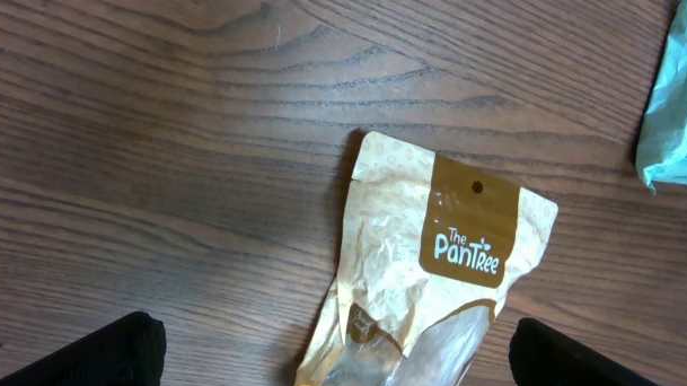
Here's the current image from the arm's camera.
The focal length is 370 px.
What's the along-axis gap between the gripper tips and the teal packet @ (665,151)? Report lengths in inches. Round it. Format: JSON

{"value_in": 6}

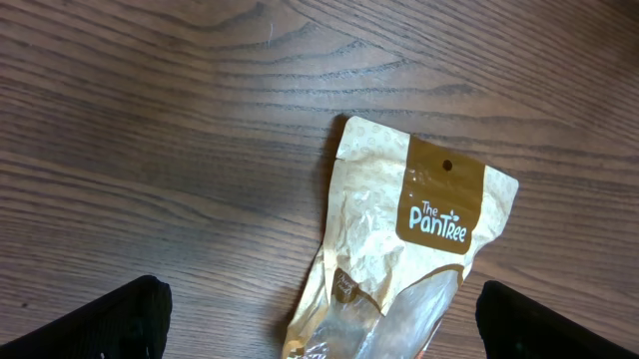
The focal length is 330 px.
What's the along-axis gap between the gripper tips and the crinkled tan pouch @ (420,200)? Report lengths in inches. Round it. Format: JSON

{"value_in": 4}

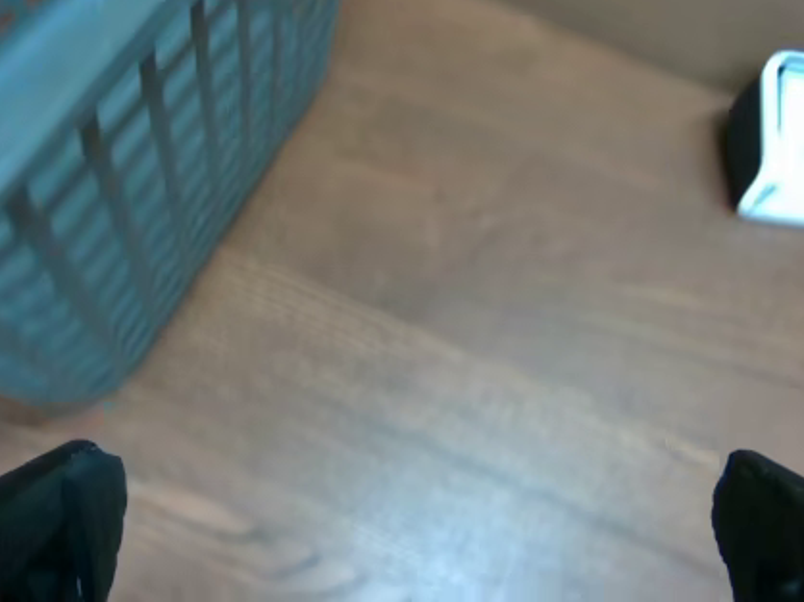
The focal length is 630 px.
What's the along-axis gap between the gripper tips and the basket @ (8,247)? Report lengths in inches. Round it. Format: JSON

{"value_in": 5}

